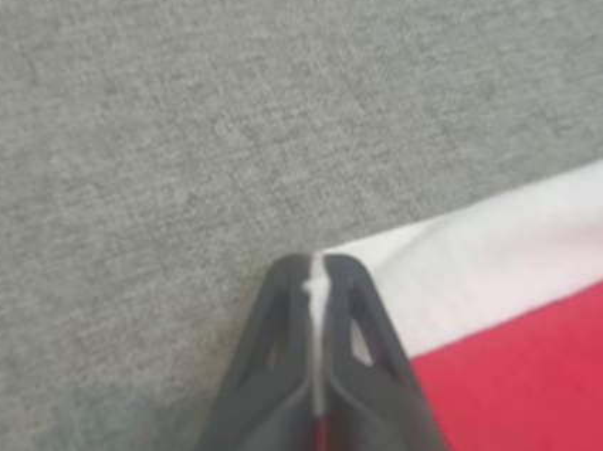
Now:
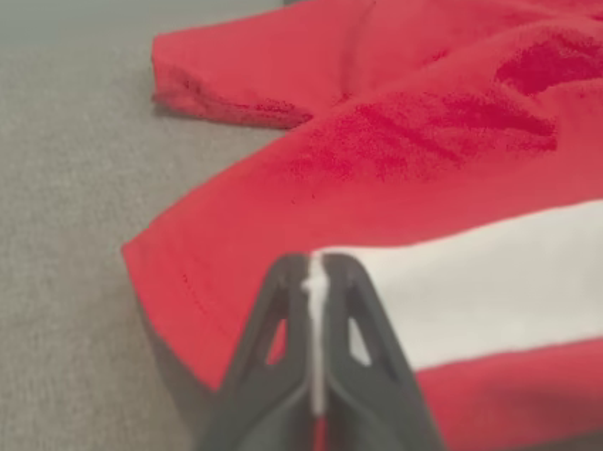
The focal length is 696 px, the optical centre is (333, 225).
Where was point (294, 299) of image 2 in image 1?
on the gripper
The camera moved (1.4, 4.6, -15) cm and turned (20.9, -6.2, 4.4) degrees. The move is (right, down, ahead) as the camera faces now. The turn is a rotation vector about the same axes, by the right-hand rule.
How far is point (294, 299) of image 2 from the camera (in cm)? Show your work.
Match in image 1: it moves with the camera, so can't triangulate
Depth by eye: about 9.6 cm
